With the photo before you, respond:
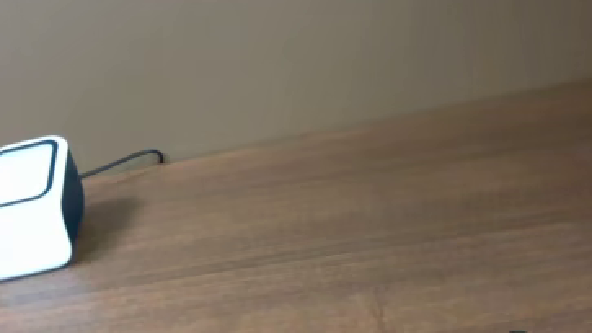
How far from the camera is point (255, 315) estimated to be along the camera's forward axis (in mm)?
370

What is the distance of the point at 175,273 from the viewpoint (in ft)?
1.399

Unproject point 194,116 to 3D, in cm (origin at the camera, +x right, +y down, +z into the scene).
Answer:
(-11.8, -5.8, 60.3)

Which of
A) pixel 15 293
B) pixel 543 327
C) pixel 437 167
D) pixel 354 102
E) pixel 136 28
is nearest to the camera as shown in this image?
pixel 543 327

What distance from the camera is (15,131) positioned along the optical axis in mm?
590

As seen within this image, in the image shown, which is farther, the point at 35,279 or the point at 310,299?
the point at 35,279

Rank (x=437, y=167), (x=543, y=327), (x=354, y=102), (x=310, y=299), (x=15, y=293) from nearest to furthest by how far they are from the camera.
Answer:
1. (x=543, y=327)
2. (x=310, y=299)
3. (x=15, y=293)
4. (x=437, y=167)
5. (x=354, y=102)

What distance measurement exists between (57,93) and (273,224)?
0.302 meters

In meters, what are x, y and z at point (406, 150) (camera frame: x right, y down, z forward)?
(0.110, -0.016, 0.549)

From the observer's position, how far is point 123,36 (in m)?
0.553

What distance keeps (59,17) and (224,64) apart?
7.16 inches

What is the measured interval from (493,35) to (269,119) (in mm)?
260

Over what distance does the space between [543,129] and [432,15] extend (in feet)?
0.530

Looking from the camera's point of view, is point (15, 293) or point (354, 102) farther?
point (354, 102)

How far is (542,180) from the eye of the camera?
18.19 inches

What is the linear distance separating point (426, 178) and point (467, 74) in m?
0.179

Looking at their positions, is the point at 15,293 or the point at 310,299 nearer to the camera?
the point at 310,299

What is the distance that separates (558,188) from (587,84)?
231 millimetres

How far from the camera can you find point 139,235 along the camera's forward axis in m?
0.487

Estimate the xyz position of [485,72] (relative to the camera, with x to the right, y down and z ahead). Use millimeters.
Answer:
(210, -105, 614)

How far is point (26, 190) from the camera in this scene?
0.458 meters

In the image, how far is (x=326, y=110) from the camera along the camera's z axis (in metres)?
0.616

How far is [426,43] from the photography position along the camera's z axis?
59.1 centimetres
